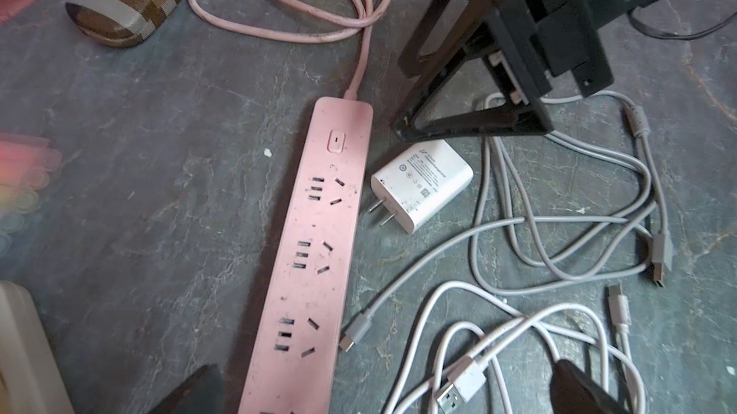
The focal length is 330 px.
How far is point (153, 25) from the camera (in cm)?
29.8
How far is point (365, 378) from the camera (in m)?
0.201
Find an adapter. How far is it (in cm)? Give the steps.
Pixel: (423, 179)
Endpoints: (387, 208), (455, 151)
Span in pixels = √((455 - 387)² + (208 - 151)²) = 89 px
Real span ≈ 6.3 cm
Distance from the camera = focal length × real span / span in pixels = 330 × 6.3 / 89 = 23.4 cm
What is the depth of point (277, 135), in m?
0.269
